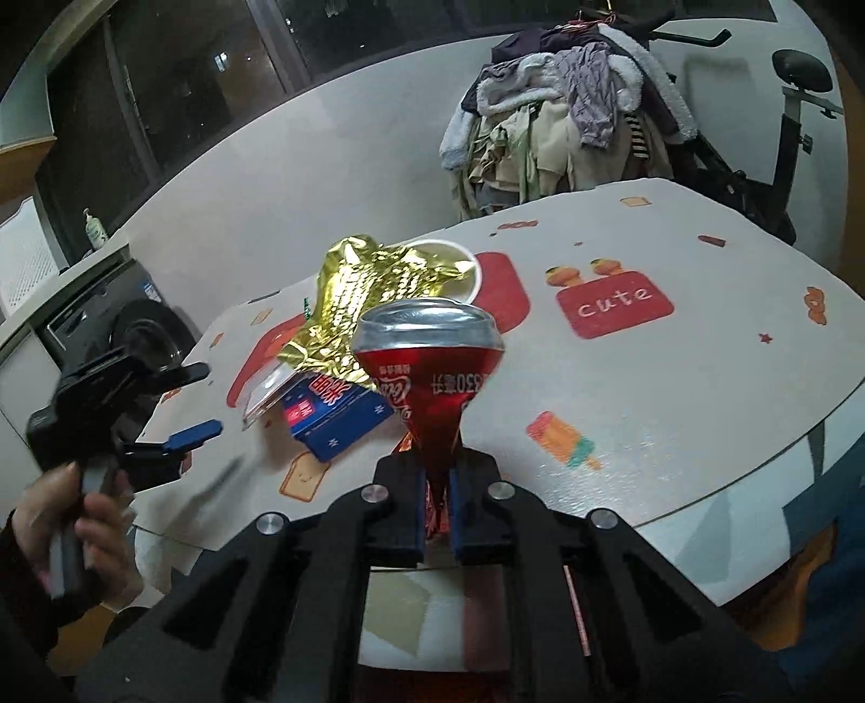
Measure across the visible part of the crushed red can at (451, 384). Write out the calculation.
Real span ≈ 3.4 cm
Edges: (399, 413), (501, 358)
Span in pixels = √((501 − 399)² + (413 − 358)²) = 116 px
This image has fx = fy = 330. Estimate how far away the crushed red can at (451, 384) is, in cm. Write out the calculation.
Distance = focal length × real span ÷ span in pixels = 330 × 3.4 ÷ 116 = 9.7 cm
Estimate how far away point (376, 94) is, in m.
0.90
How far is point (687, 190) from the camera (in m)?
0.38
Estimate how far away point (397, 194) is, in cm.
111.8
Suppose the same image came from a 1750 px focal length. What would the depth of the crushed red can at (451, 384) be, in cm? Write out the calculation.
Distance = focal length × real span ÷ span in pixels = 1750 × 3.4 ÷ 116 = 51.3 cm
